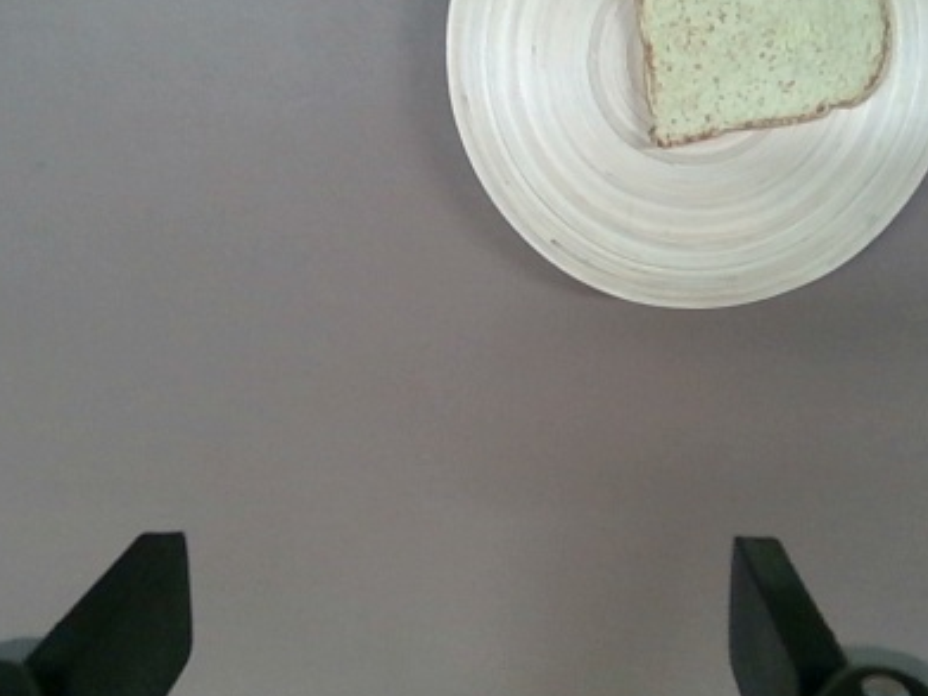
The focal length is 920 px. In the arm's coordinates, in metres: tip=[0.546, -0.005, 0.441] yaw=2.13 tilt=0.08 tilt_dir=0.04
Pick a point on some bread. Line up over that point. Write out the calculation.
Bread: at (758, 39)
Spot straight below the gripper: (525, 244)
Offset right in the picture ≈ 0.139 m
Offset up in the picture ≈ 0.120 m
Picture right, in the arm's axes = (cos(yaw), sin(yaw)) = (cos(2.13), sin(2.13)) = (-0.531, 0.848)
Picture up, in the arm's axes = (-sin(yaw), cos(yaw)) = (-0.848, -0.531)
Move = offset right × picture right + offset up × picture up = 0.139 × (-0.531, 0.848) + 0.120 × (-0.848, -0.531) = (-0.176, 0.054) m
New position = tip + move = (0.546, -0.005) + (-0.176, 0.054) = (0.370, 0.049) m
Length of the move = √((-0.176)² + 0.054²) = 0.184 m
Lined up already (within 0.02 m)? 0.184 ≥ 0.02, so no
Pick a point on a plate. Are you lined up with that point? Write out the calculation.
Plate: at (558, 138)
Spot straight below the gripper: (525, 244)
Offset right in the picture ≈ 0.021 m
Offset up in the picture ≈ 0.062 m
Picture right, in the arm's axes = (cos(yaw), sin(yaw)) = (cos(2.13), sin(2.13)) = (-0.531, 0.848)
Picture up, in the arm's axes = (-sin(yaw), cos(yaw)) = (-0.848, -0.531)
Move = offset right × picture right + offset up × picture up = 0.021 × (-0.531, 0.848) + 0.062 × (-0.848, -0.531) = (-0.064, -0.015) m
New position = tip + move = (0.546, -0.005) + (-0.064, -0.015) = (0.482, -0.020) m
Length of the move = √((-0.064)² + (-0.015)²) = 0.066 m
Lined up (within 0.02 m)? 0.066 ≥ 0.02, so no
